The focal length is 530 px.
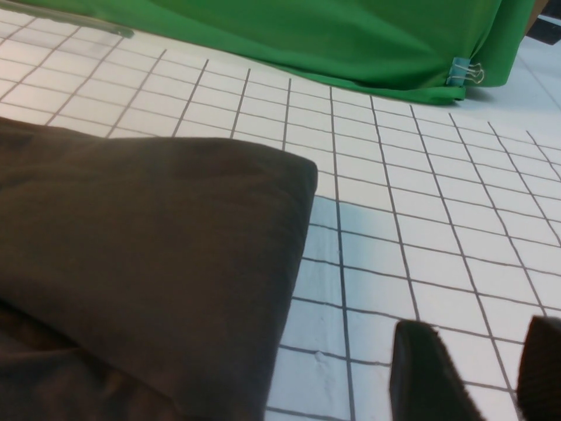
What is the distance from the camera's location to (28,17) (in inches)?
22.99

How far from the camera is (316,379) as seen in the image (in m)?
0.279

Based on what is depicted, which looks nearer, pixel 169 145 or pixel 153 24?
pixel 169 145

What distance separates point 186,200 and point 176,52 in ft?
1.111

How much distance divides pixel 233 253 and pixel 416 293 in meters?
0.141

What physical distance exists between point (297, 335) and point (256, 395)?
91mm

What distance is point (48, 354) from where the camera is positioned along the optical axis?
21.0 centimetres

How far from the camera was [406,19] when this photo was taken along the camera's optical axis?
1.936 ft

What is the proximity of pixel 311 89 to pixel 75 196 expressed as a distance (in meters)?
0.357

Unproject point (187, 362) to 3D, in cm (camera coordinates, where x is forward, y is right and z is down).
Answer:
(21.1, -3.7, 6.1)

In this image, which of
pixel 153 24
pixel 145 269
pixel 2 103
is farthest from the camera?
pixel 153 24

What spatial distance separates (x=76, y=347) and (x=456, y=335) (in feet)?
0.722

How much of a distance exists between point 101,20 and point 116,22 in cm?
1.7

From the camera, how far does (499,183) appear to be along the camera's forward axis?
49.7cm

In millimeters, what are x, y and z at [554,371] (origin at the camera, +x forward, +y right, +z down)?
(99, 52, 30)

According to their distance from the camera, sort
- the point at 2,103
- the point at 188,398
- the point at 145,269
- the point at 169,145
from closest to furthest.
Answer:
the point at 188,398 → the point at 145,269 → the point at 169,145 → the point at 2,103

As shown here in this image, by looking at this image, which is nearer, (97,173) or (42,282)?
(42,282)

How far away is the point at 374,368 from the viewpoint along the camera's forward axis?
0.291m

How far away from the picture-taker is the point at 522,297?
14.41 inches

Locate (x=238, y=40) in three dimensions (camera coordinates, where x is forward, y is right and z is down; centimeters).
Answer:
(61.8, -4.9, -19.7)

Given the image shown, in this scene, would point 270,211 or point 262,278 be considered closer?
point 262,278

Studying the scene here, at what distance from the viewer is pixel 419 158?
1.659 ft

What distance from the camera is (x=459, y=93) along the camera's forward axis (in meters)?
0.622
